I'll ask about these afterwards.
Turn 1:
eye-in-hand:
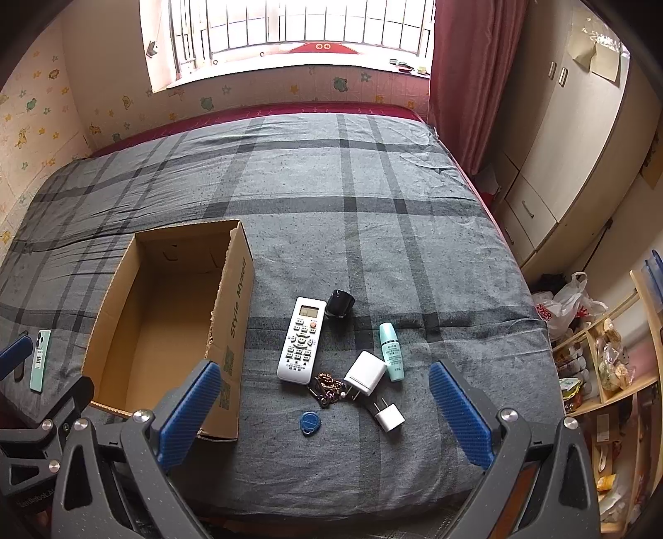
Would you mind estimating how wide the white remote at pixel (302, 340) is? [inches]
1.9
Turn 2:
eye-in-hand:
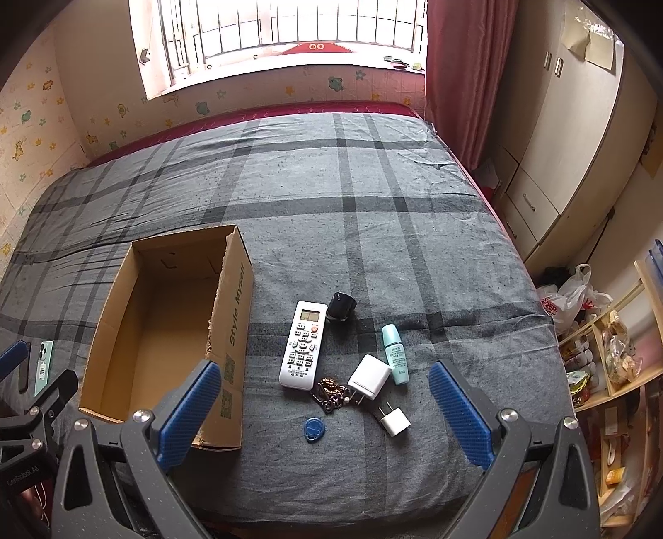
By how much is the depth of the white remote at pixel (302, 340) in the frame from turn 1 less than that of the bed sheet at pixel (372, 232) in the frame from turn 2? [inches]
5.1
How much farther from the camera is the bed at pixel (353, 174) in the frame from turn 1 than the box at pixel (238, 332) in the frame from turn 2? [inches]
11.0
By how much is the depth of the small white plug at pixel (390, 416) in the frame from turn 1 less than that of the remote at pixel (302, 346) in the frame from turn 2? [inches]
2.2
